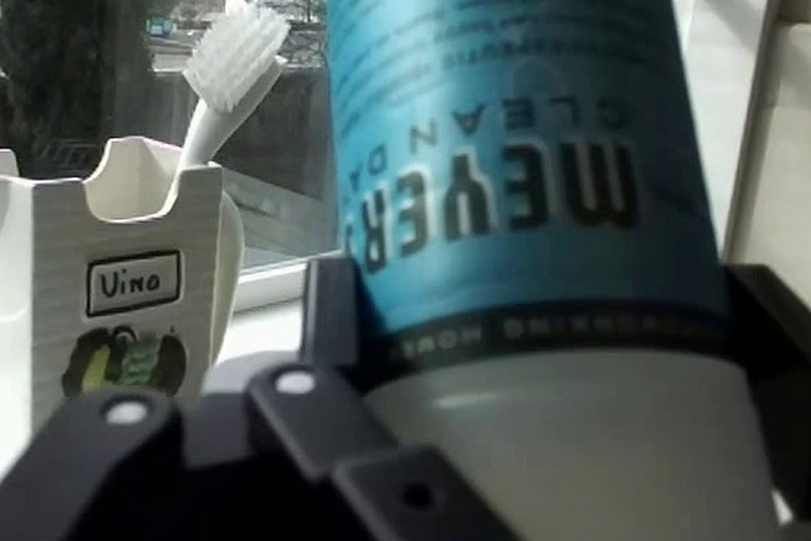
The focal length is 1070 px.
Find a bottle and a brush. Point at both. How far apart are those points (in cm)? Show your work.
Bottle: at (505, 54), depth ≈ 14.7 cm
Brush: at (234, 70), depth ≈ 55.9 cm
Offset across the image ≈ 9.1 cm
Depth offset = 55.9 − 14.7 = 41.2 cm
Straight-line distance = √(offset across the image² + depth offset²) = √(9.1² + 41.2²) = 42.2 cm
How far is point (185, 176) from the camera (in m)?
0.559
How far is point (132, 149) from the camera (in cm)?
61.4
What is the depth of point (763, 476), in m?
0.134
